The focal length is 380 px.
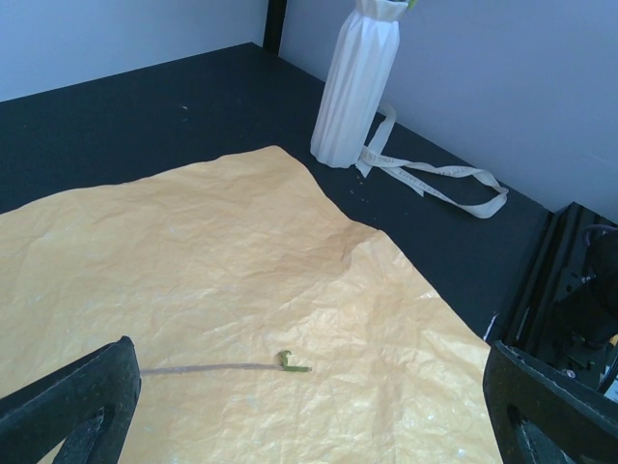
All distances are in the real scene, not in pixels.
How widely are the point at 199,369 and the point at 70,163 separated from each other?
0.326m

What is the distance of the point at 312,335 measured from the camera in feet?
1.267

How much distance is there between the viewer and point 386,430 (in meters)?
0.340

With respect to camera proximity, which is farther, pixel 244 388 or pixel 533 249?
pixel 533 249

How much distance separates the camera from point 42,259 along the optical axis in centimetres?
37.8

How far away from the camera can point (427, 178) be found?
25.05 inches

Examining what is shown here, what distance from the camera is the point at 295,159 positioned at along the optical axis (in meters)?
0.574

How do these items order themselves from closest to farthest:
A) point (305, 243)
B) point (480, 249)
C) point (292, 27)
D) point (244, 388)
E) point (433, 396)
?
point (244, 388)
point (433, 396)
point (305, 243)
point (480, 249)
point (292, 27)

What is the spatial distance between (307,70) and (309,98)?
0.616 feet

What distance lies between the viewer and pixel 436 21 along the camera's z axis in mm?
669

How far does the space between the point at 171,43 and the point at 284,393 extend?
654 millimetres

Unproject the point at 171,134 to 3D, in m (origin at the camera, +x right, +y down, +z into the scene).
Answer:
(-0.209, -0.149, 0.564)

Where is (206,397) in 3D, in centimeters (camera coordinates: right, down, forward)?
(-9.1, 14.1, 32.6)

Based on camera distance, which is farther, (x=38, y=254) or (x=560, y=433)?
(x=38, y=254)

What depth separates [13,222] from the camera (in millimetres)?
399

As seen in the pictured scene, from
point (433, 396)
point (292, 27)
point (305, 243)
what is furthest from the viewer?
point (292, 27)

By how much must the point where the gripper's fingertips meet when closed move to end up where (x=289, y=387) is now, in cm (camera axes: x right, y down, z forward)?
(-2.1, 10.8, 25.3)

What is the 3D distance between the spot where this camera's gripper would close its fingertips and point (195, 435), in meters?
0.263

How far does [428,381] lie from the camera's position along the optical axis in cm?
38.0

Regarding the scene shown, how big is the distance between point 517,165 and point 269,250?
0.531 meters

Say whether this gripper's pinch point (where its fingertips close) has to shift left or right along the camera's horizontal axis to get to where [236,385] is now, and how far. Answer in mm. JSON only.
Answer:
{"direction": "left", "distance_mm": 68}

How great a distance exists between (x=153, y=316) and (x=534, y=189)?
69.5 cm

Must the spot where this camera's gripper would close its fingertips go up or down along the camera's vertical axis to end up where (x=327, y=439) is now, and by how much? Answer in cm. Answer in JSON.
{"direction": "down", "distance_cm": 14.4}

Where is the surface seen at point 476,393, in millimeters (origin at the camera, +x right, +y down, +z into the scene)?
(168, 162, 382)

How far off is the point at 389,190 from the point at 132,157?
37.4cm

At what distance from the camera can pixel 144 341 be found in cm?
34.7

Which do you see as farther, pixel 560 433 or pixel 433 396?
pixel 433 396
